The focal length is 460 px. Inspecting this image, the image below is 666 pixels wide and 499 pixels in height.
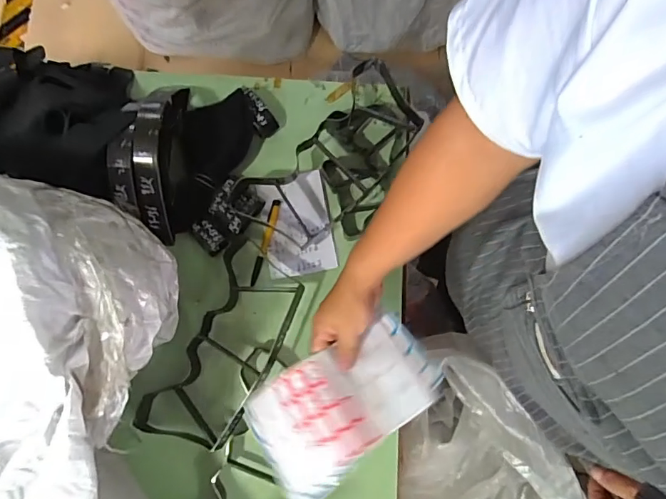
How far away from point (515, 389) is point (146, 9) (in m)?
1.316

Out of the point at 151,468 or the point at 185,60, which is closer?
the point at 151,468

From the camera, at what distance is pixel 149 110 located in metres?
0.654

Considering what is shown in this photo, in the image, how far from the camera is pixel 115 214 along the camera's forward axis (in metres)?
0.534

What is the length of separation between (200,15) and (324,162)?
2.734 feet

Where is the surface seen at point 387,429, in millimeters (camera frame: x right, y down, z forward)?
(62, 205, 528)

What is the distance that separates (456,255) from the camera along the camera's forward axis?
0.652m

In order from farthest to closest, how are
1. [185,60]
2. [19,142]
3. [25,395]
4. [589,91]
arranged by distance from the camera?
[185,60], [19,142], [25,395], [589,91]

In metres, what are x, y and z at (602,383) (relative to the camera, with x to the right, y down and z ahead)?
(0.147, 0.073, 0.253)

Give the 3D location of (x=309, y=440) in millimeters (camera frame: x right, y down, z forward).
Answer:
(-26, 215, 520)

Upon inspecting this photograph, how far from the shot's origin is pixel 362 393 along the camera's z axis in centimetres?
54.4

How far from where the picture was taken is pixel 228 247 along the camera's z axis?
0.687 m

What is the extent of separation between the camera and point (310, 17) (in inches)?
60.03

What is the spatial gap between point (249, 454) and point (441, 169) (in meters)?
0.481

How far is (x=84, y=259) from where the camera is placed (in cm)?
43.2

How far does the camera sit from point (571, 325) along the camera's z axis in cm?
26.1

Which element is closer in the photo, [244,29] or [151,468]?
[151,468]

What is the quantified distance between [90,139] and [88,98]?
0.072 meters

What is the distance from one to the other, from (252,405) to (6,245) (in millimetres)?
311

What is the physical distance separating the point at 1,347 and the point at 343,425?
347 millimetres

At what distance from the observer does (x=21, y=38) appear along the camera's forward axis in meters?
1.514

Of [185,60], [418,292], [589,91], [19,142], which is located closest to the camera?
[589,91]

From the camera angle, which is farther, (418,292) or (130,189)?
(418,292)
